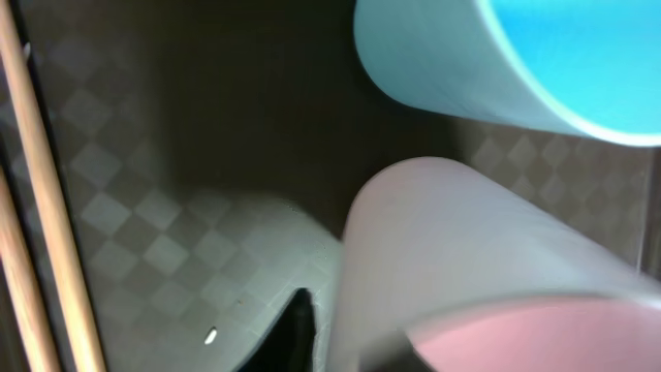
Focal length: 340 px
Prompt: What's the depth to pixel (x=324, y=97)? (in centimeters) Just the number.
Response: 12.5

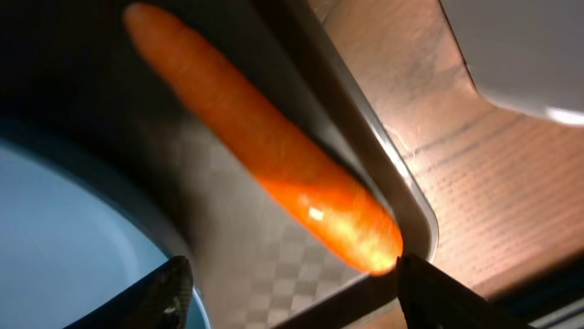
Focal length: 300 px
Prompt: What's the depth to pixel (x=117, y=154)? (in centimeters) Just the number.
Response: 12.2

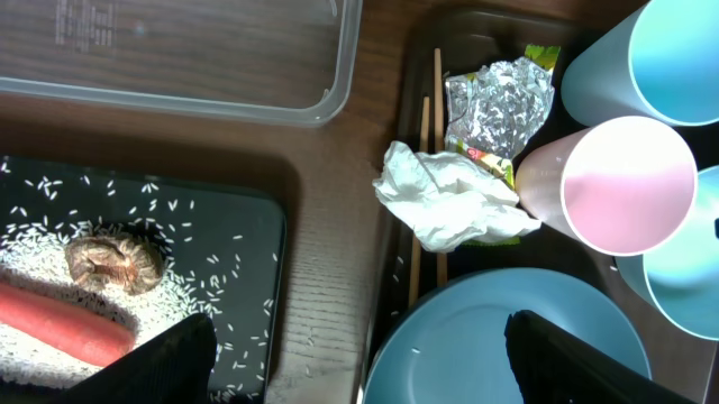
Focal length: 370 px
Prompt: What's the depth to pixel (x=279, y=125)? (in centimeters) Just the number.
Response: 27.4

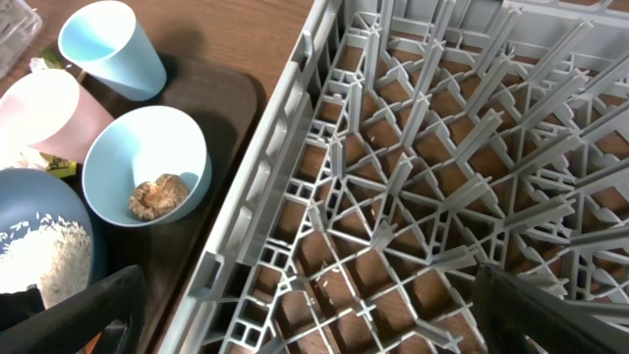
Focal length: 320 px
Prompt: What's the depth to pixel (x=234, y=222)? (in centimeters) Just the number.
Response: 22.9

